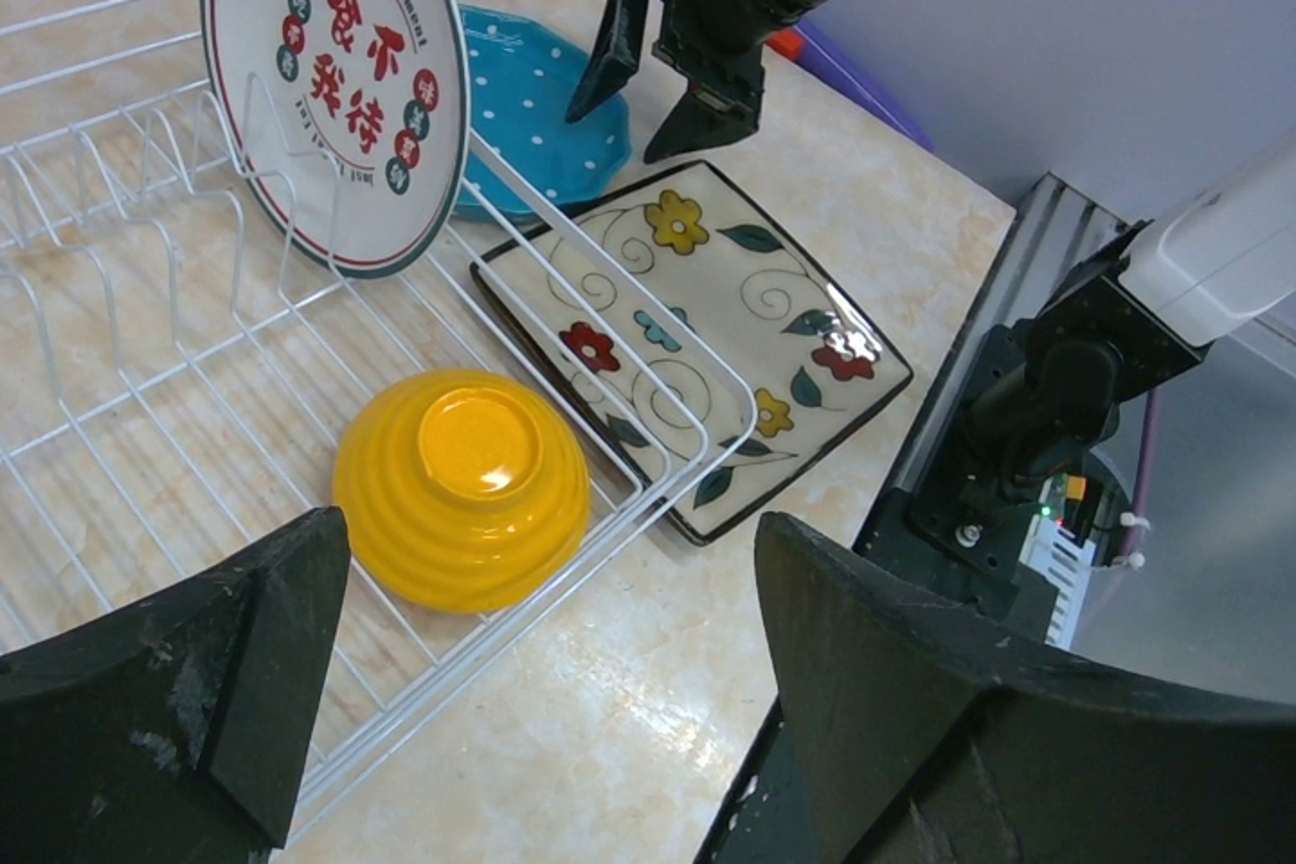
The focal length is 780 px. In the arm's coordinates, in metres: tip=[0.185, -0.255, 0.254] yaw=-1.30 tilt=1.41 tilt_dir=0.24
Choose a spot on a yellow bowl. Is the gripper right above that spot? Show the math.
Yellow bowl: pixel (461, 485)
Going straight down, the gripper lands at: (436, 741)
Offset right in the picture ≈ -0.003 m
Offset up in the picture ≈ 0.091 m
Picture right, in the arm's axes = (cos(yaw), sin(yaw)) = (cos(-1.30), sin(-1.30)) = (0.267, -0.964)
Picture up, in the arm's axes = (-sin(yaw), cos(yaw)) = (0.964, 0.267)
Move = offset right × picture right + offset up × picture up = -0.003 × (0.267, -0.964) + 0.091 × (0.964, 0.267) = (0.087, 0.027) m
Target = tip + move = (0.185, -0.255) + (0.087, 0.027) = (0.272, -0.228) m
Length of the move = √(0.087² + 0.027²) = 0.091 m
Lined up (within 0.02 m)? 0.091 ≥ 0.02, so no
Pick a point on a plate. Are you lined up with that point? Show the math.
Plate: pixel (355, 62)
Going straight down, the gripper lands at: (436, 741)
Offset right in the picture ≈ -0.073 m
Offset up in the picture ≈ 0.292 m
Picture right, in the arm's axes = (cos(yaw), sin(yaw)) = (cos(-1.30), sin(-1.30)) = (0.267, -0.964)
Picture up, in the arm's axes = (-sin(yaw), cos(yaw)) = (0.964, 0.267)
Move = offset right × picture right + offset up × picture up = -0.073 × (0.267, -0.964) + 0.292 × (0.964, 0.267) = (0.262, 0.148) m
Target = tip + move = (0.185, -0.255) + (0.262, 0.148) = (0.447, -0.107) m
Length of the move = √(0.262² + 0.148²) = 0.301 m
Lined up (within 0.02 m)? 0.301 ≥ 0.02, so no
